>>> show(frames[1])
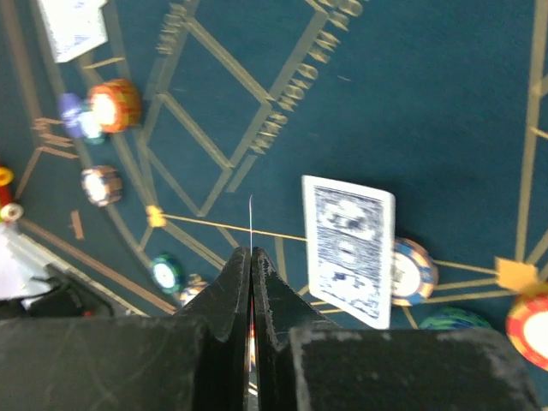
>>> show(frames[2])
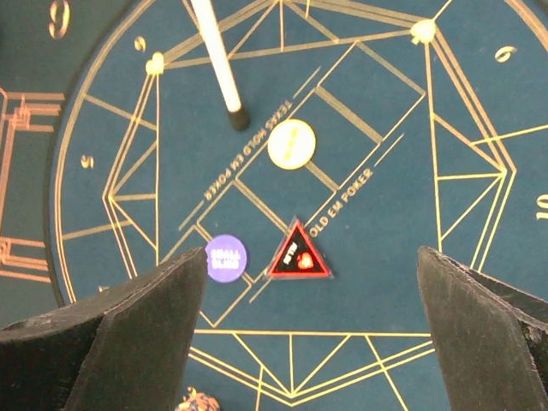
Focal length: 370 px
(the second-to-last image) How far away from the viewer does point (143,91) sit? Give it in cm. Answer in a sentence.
It's about 30.9 cm away.
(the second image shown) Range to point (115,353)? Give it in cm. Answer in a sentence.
That's 8.4 cm.
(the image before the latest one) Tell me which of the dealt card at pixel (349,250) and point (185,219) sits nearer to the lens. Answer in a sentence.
The dealt card at pixel (349,250) is closer.
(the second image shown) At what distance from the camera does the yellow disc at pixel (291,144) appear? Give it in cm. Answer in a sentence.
It's roughly 37.6 cm from the lens.
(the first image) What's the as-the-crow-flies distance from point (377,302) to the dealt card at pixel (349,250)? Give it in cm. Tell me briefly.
Somewhere around 3.5 cm.
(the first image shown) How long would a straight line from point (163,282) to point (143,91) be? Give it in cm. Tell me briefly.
approx 18.6 cm
